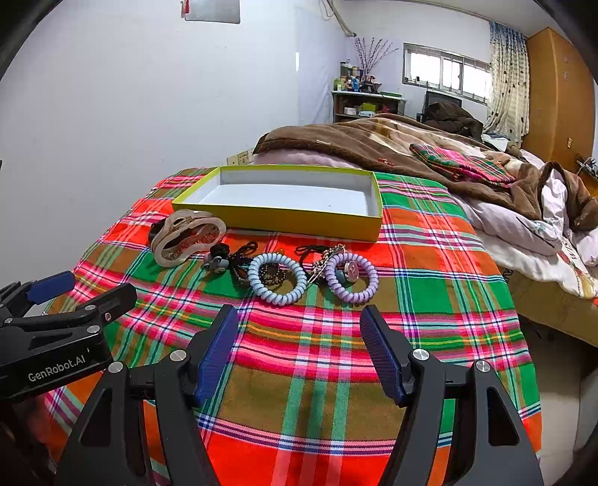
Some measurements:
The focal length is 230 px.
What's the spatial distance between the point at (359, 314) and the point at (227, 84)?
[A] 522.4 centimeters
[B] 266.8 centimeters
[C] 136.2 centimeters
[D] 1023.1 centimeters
C
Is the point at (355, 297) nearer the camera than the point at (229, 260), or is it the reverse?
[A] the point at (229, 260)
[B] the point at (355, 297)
B
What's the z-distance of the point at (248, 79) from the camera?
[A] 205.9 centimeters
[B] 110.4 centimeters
B
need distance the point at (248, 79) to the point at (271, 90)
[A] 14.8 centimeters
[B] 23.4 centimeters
B
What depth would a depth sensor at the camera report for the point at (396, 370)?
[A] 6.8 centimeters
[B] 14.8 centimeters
A
